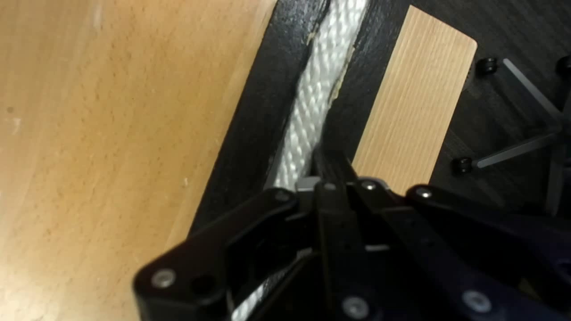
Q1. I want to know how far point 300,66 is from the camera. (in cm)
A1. 16.8 cm.

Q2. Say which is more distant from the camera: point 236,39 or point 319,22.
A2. Point 236,39.

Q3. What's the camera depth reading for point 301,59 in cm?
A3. 16.8 cm.

